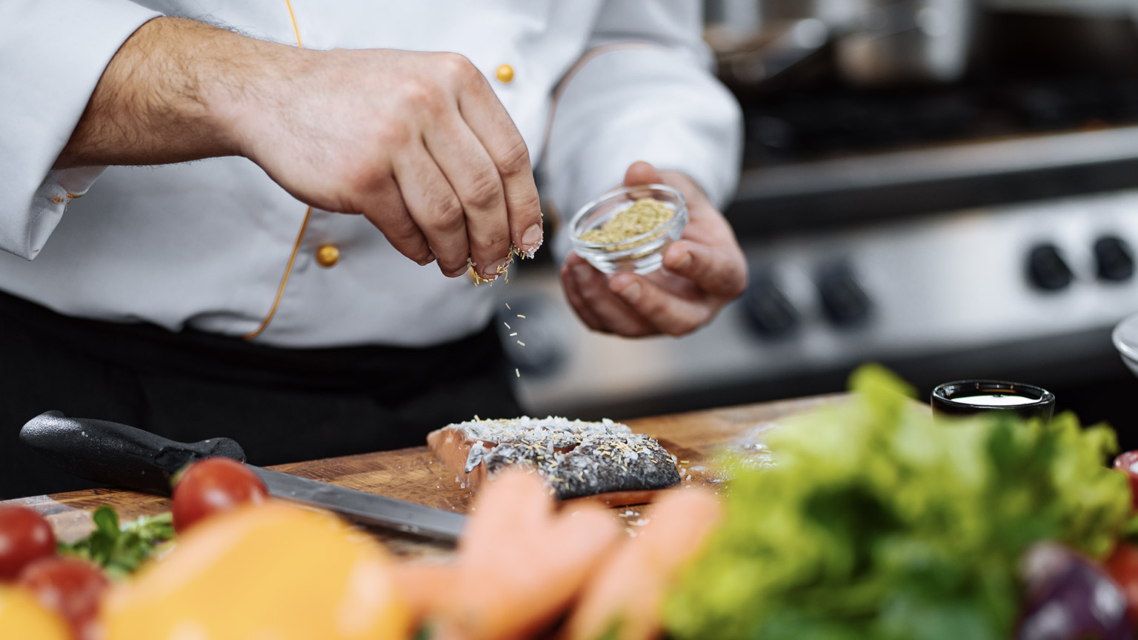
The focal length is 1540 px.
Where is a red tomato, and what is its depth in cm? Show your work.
Location: (214, 490)
Edge pixels: (174, 504), (256, 475)
Span in pixels = √((256 - 174)² + (504 - 475)²) = 87 px
Real span ≈ 3.7 cm
Distance = focal length · real span / span in pixels = 1540 · 3.7 / 87 = 65.5 cm
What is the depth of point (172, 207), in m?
0.89
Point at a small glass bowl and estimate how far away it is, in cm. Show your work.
Location: (634, 246)
Edge pixels: (573, 248), (686, 212)
Span in pixels = √((686 - 573)² + (248 - 212)²) = 119 px
Real span ≈ 7.3 cm
Distance = focal length · real span / span in pixels = 1540 · 7.3 / 119 = 94.5 cm
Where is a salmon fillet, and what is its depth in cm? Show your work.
Location: (558, 457)
Edge pixels: (427, 438), (677, 470)
Span in pixels = √((677 - 427)² + (470 - 438)²) = 252 px
Real span ≈ 13.5 cm
Distance = focal length · real span / span in pixels = 1540 · 13.5 / 252 = 82.5 cm
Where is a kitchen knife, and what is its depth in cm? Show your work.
Location: (170, 455)
Edge pixels: (19, 432), (460, 527)
Span in pixels = √((460 - 19)² + (527 - 432)²) = 451 px
Real span ≈ 22.6 cm
Distance = focal length · real span / span in pixels = 1540 · 22.6 / 451 = 77.2 cm
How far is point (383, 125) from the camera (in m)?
0.73
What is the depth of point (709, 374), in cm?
131.8
